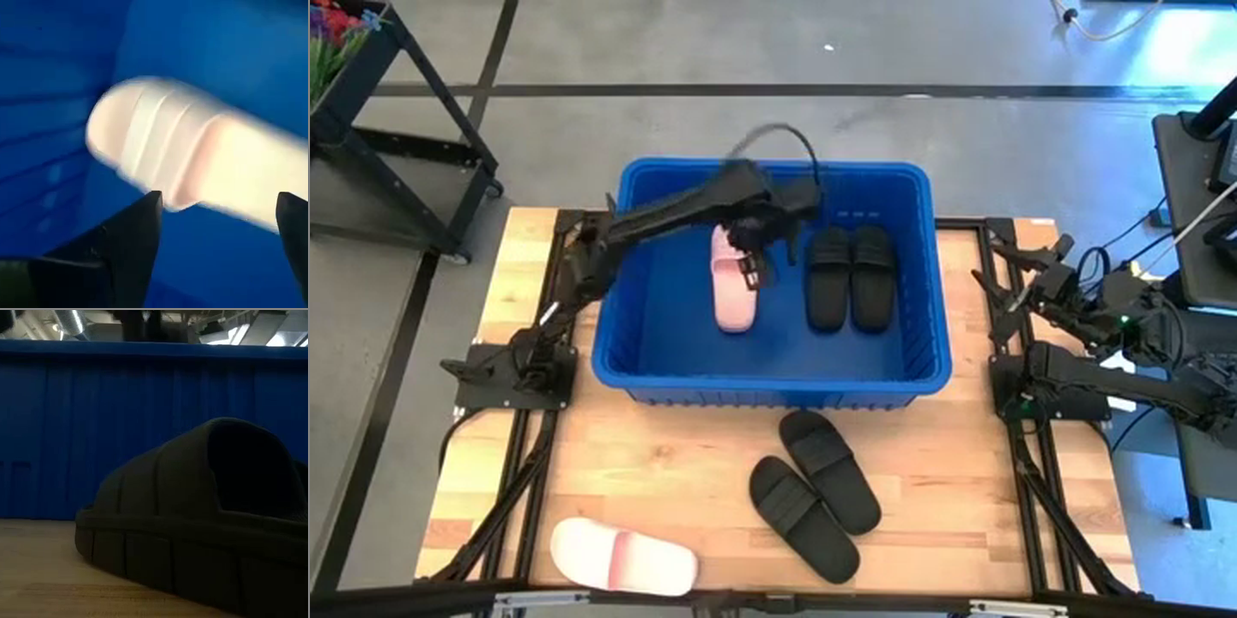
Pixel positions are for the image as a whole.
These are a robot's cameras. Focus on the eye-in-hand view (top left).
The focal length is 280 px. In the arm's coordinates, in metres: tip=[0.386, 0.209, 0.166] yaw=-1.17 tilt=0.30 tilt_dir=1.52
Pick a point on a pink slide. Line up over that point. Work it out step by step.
Pink slide: pixel (218, 172)
Going straight down, the gripper lands at: (249, 145)
Error right in the image ≈ -0.026 m
Error up in the image ≈ -0.025 m
Image right, in the arm's axes = (cos(yaw), sin(yaw)) = (cos(-1.17), sin(-1.17)) = (0.390, -0.921)
Image up, in the arm's axes = (-sin(yaw), cos(yaw)) = (0.921, 0.390)
Move = error right × image right + error up × image up = -0.026 × (0.390, -0.921) + (-0.025) × (0.921, 0.390) = (-0.033, 0.014) m
Goal = tip + move = (0.386, 0.209) + (-0.033, 0.014) = (0.353, 0.223) m
Distance to move = √((-0.033)² + 0.014²) = 0.036 m
Lined up to begin with (within 0.02 m)? 0.036 ≥ 0.02, so no
